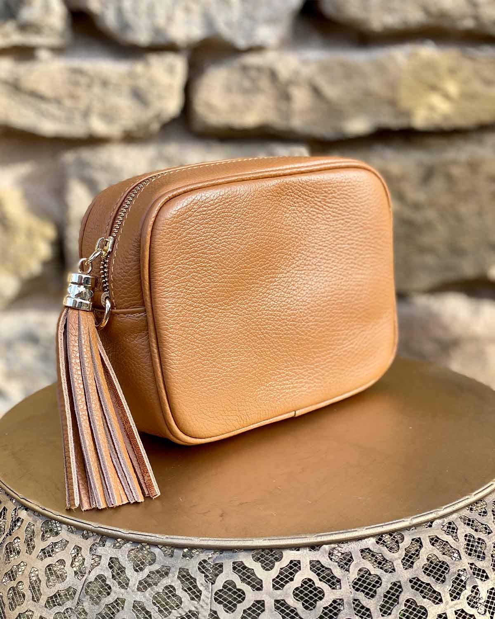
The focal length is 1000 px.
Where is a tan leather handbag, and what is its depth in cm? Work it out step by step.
Position in the image: (219, 310)
Edge pixels: (63, 426), (385, 186)
Size in the image = √((385 − 63)² + (426 − 186)²) = 402 px
Actual size ≈ 22.9 cm
Distance from the camera = focal length × actual size / size in the image = 1000 × 22.9 / 402 = 57.0 cm
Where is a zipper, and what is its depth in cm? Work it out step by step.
Position in the image: (111, 239)
Edge pixels: (102, 291), (148, 177)
Size in the image = √((148 − 102)² + (291 − 177)²) = 123 px
Actual size ≈ 6.9 cm
Distance from the camera = focal length × actual size / size in the image = 1000 × 6.9 / 123 = 56.1 cm
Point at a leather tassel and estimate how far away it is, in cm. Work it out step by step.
Position in the image: (96, 422)
Edge pixels: (74, 273), (114, 506)
Size in the image = √((114 − 74)² + (506 − 273)²) = 236 px
Actual size ≈ 12.8 cm
Distance from the camera = focal length × actual size / size in the image = 1000 × 12.8 / 236 = 54.2 cm
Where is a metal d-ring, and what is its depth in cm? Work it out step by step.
Position in the image: (106, 313)
Edge pixels: (100, 330), (107, 293)
Size in the image = √((107 − 100)² + (330 − 293)²) = 38 px
Actual size ≈ 2.2 cm
Distance from the camera = focal length × actual size / size in the image = 1000 × 2.2 / 38 = 57.9 cm
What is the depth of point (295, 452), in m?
0.571
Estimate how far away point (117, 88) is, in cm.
75.3
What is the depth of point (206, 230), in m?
0.557
